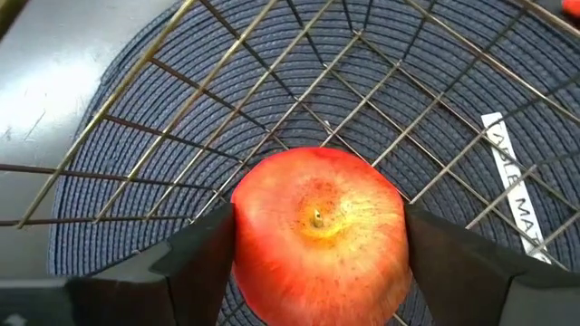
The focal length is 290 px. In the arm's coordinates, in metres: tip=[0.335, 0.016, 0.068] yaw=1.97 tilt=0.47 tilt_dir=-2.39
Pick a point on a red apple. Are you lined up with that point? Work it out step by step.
Red apple: pixel (323, 272)
Where the gripper would land: (319, 216)
Gap right in the picture ≈ 0.003 m
Gap up in the picture ≈ -0.015 m
Picture right, in the arm's axes = (cos(yaw), sin(yaw)) = (cos(1.97), sin(1.97)) = (-0.389, 0.921)
Picture up, in the arm's axes = (-sin(yaw), cos(yaw)) = (-0.921, -0.389)
Move = gap right × picture right + gap up × picture up = 0.003 × (-0.389, 0.921) + (-0.015) × (-0.921, -0.389) = (0.013, 0.009) m
Target = tip + move = (0.335, 0.016) + (0.013, 0.009) = (0.348, 0.025) m
Distance to move = √(0.013² + 0.009²) = 0.016 m
Lined up (within 0.02 m)? 0.016 < 0.02, so yes
